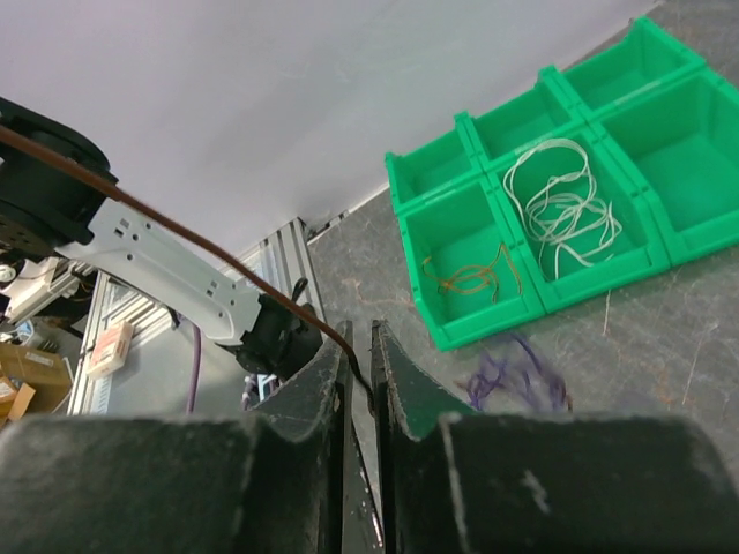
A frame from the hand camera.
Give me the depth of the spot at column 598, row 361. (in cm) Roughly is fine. 44cm
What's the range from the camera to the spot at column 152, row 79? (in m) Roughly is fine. 0.62m
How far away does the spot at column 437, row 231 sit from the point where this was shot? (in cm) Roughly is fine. 59cm
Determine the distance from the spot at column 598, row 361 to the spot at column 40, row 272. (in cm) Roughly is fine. 139cm
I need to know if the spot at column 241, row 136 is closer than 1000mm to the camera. yes
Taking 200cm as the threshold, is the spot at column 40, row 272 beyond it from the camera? no
